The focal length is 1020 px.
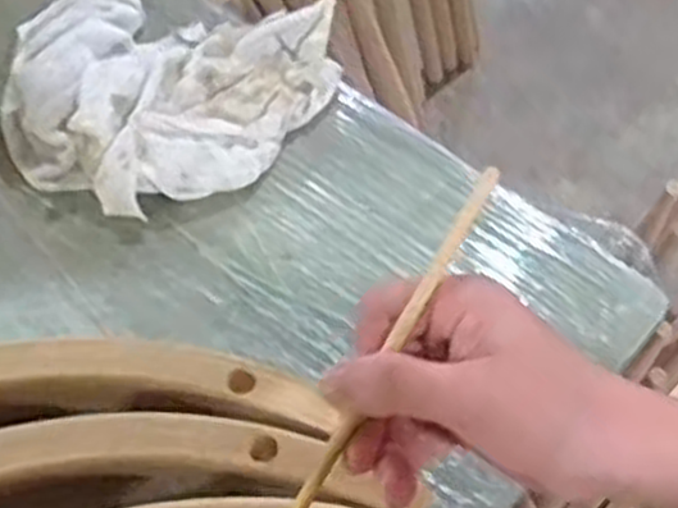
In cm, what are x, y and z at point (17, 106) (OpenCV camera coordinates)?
(-23.2, -10.6, 76.0)

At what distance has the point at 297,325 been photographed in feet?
2.191

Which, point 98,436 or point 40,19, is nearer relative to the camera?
point 98,436

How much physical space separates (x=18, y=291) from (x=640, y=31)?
1610 millimetres

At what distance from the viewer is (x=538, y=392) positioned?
35.1 cm

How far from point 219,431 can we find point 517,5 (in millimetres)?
1692

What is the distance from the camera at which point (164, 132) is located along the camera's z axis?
0.722m

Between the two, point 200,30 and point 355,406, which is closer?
point 355,406

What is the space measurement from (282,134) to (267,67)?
0.053 meters

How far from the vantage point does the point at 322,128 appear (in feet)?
2.475

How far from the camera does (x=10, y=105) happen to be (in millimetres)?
763

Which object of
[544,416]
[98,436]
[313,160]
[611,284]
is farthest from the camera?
[313,160]

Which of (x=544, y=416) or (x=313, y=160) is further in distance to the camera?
(x=313, y=160)

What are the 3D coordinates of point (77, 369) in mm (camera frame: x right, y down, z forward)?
(-143, 63, 569)

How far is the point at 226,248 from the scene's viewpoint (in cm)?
70.2

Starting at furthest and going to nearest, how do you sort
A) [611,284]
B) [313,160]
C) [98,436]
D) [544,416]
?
[313,160] → [611,284] → [98,436] → [544,416]

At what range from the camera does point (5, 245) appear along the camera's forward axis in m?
0.712

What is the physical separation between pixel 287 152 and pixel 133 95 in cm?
11.4

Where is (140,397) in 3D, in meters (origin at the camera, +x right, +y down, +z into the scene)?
(-0.110, 0.080, 0.573)

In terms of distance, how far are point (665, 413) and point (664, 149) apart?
162.8cm

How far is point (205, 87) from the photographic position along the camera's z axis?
0.753m

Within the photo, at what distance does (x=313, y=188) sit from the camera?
730mm

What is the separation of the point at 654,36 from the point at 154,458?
1709 mm
